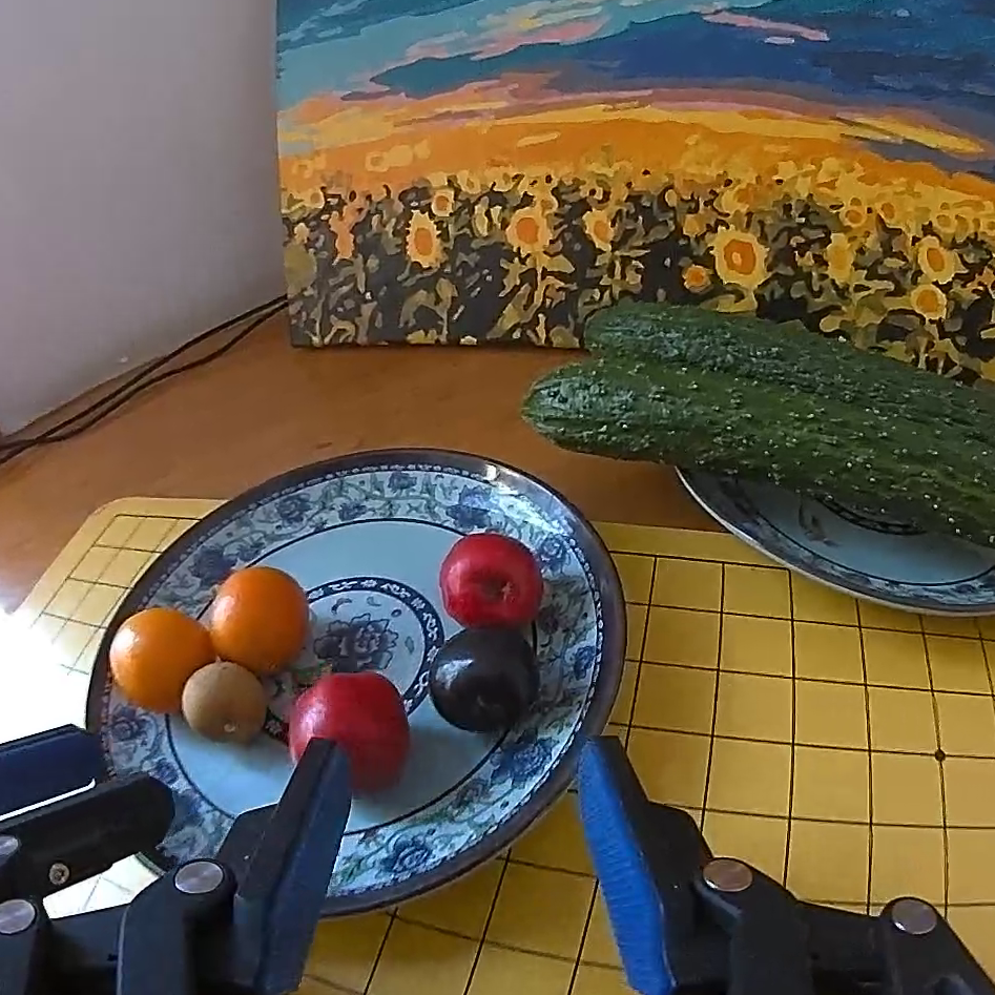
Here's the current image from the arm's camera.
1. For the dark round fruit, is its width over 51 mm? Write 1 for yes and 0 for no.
0
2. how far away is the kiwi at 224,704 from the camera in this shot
169 mm
